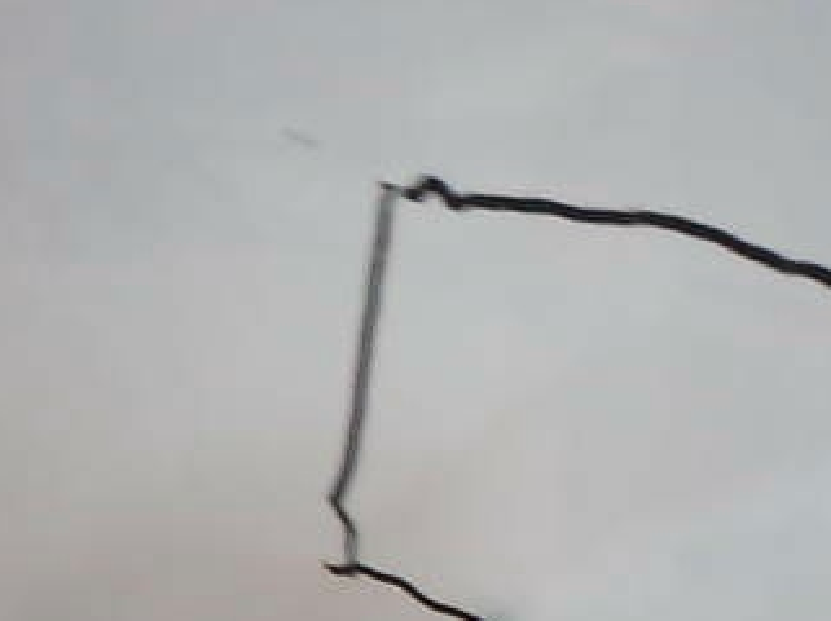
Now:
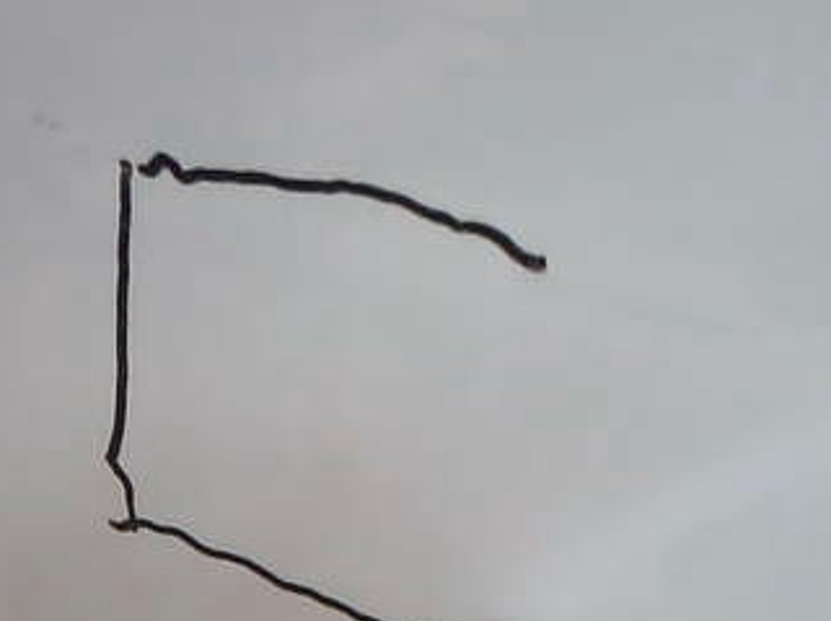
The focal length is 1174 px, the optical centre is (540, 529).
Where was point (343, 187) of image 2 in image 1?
[644, 219]
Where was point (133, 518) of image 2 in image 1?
[351, 563]
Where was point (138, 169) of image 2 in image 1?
[403, 193]
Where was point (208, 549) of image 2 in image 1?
[431, 602]
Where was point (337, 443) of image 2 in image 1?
[601, 501]
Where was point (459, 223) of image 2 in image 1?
[788, 264]
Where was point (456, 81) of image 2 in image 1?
[806, 99]
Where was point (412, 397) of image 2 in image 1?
[701, 456]
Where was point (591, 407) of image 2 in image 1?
out of view
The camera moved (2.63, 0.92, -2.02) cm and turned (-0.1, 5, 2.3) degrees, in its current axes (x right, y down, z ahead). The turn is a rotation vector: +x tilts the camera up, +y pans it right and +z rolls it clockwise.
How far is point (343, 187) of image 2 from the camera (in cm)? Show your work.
Match in image 1: (644, 219)
Lens distortion: small
With the camera's turn undone = (644, 219) rotated by (0.1, -5, -2.3) degrees = (529, 216)
Parallax in x = 529 - 343 = 186 px
Pixels from centre = 529 - 540 = -11 px
Depth = (focal length * move right - pixels from centre * move ahead) / parallax = (1174 * 2.63 - (-11) * (-2.02)) / 186 = (3087.62 - 22.22) / 186 = 3065.4 / 186 = 16.5 cm
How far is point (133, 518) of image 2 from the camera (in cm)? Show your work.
Match in image 1: (351, 563)
Lens distortion: small
With the camera's turn undone = (351, 563) rotated by (0.1, -5, -2.3) degrees = (246, 571)
Parallax in x = 246 - 133 = 113 px
Pixels from centre = 246 - 540 = -294 px
Depth = (focal length * move right - pixels from centre * move ahead) / parallax = (1174 * 2.63 - (-294) * (-2.02)) / 113 = (3087.62 - 593.88) / 113 = 2493.74 / 113 = 22.1 cm
